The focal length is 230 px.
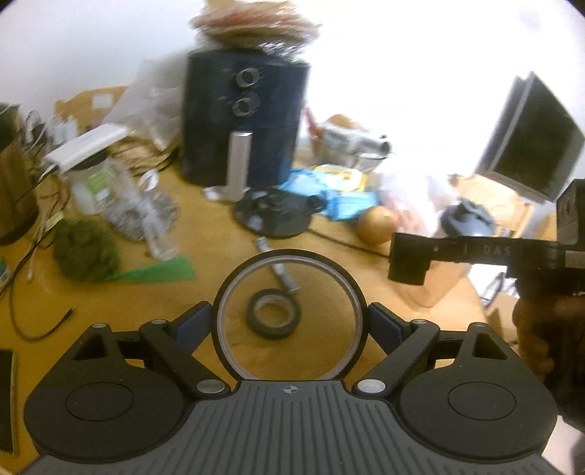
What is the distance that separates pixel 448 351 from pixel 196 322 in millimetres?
121

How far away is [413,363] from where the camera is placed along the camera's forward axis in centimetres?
6.1

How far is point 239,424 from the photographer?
41 mm

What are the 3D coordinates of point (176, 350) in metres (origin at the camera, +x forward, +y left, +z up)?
(0.068, 0.042, -0.040)

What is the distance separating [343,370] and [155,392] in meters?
0.098

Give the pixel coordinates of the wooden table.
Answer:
[110,311]

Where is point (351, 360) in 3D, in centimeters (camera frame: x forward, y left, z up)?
(11.2, -3.4, -6.7)

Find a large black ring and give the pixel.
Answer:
(234, 281)

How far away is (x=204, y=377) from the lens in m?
0.057

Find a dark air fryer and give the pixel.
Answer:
(245, 121)

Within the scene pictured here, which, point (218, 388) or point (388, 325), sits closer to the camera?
point (218, 388)

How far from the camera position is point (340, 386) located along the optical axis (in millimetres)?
56

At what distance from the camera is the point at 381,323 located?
10.7 cm

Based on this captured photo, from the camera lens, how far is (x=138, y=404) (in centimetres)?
3.9

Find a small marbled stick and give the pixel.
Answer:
[282,275]

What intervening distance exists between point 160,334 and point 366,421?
0.265 ft

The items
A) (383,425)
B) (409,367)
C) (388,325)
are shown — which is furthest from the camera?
(388,325)

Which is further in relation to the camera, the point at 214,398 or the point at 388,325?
the point at 388,325

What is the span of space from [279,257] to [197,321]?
60mm

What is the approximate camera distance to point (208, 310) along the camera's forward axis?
11.7cm

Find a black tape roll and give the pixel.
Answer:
(273, 317)

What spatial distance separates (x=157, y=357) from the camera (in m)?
0.065
